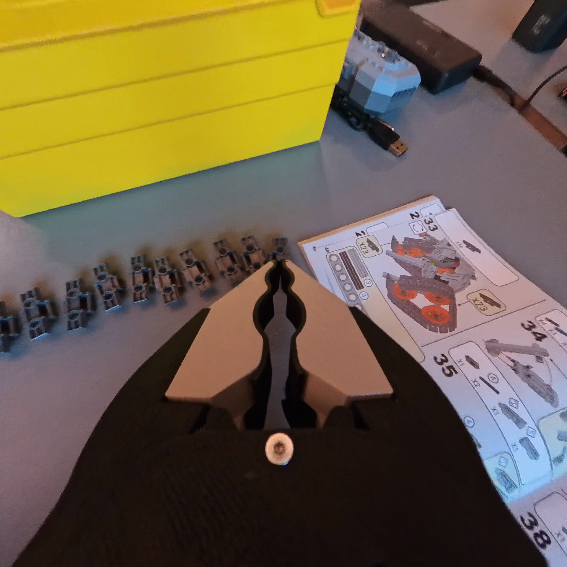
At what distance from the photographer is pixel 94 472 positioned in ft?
0.164

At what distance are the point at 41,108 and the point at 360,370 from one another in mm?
206

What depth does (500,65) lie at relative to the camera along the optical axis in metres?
0.272

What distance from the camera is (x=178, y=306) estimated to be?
0.166 metres

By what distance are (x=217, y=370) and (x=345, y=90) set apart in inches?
10.62

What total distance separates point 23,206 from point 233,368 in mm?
230

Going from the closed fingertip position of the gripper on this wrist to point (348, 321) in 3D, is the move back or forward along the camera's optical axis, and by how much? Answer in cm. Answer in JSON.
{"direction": "back", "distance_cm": 6.4}

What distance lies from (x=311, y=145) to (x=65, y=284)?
0.761ft

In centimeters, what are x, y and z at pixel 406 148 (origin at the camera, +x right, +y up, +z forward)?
(11.2, 12.3, 21.6)

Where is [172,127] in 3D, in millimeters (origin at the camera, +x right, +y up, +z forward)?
(-77, 109, 165)

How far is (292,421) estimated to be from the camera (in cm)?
14.0

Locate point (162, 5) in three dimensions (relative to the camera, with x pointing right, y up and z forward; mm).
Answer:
(-122, 280, 240)

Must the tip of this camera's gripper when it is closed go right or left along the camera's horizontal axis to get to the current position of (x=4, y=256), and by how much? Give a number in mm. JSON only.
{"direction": "left", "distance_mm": 209}

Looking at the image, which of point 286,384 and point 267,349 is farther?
point 286,384

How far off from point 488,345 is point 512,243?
4.00 inches

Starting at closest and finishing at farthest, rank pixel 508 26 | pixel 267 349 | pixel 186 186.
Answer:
1. pixel 267 349
2. pixel 186 186
3. pixel 508 26

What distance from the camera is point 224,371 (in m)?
0.071

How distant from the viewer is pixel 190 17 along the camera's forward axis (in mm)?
117

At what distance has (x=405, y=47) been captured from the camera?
0.249 metres

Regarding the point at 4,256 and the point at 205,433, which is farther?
the point at 4,256

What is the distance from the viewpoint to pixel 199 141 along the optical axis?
18.2 cm

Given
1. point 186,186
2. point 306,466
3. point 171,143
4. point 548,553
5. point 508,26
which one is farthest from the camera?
point 508,26

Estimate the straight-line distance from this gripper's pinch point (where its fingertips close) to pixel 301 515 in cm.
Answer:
12.4

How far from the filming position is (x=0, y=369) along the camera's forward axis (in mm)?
150

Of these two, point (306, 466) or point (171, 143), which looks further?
point (171, 143)

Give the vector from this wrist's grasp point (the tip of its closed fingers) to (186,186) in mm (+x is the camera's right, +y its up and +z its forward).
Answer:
(-82, 71, 52)

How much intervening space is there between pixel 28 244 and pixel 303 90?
238 mm
